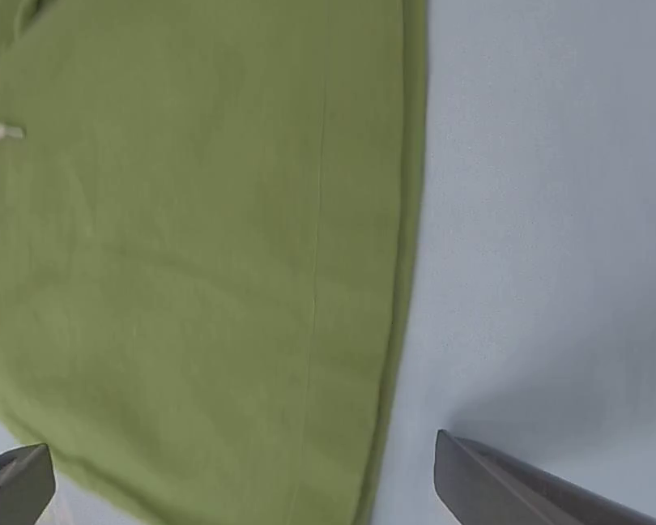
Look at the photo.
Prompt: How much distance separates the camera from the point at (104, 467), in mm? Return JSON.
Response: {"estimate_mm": 167}

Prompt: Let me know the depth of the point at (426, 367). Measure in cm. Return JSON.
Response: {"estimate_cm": 10}

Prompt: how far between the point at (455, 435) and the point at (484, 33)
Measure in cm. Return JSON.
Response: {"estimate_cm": 9}

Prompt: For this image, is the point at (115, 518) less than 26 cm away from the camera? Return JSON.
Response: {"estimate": true}

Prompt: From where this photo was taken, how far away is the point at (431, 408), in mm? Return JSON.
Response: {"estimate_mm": 98}

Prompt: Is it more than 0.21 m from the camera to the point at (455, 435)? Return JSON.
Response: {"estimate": false}

